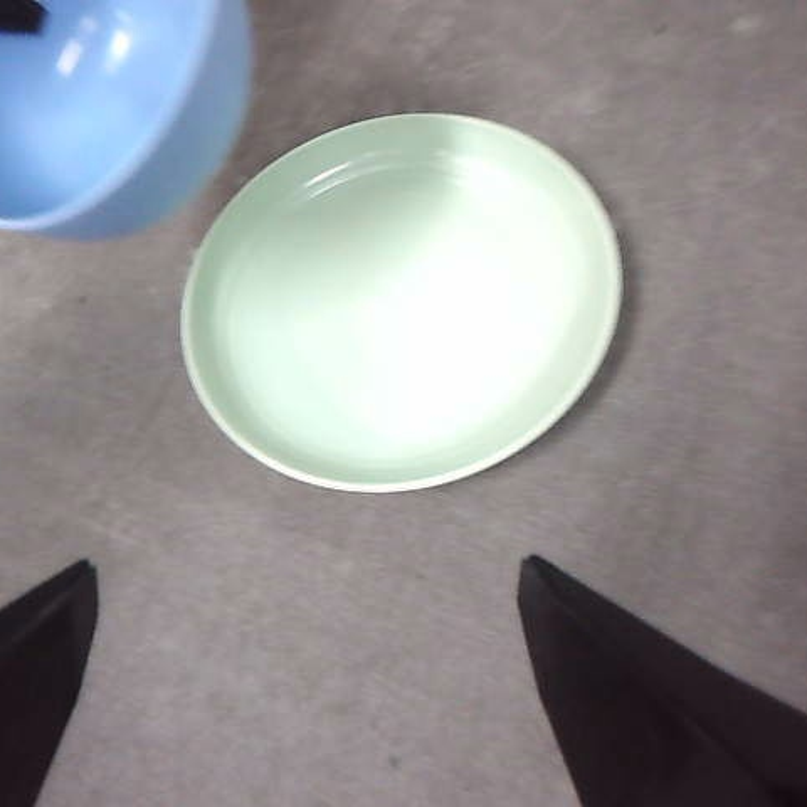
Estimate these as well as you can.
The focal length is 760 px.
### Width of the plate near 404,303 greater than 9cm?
Yes.

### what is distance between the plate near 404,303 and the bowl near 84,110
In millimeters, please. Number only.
169

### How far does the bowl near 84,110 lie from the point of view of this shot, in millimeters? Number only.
336

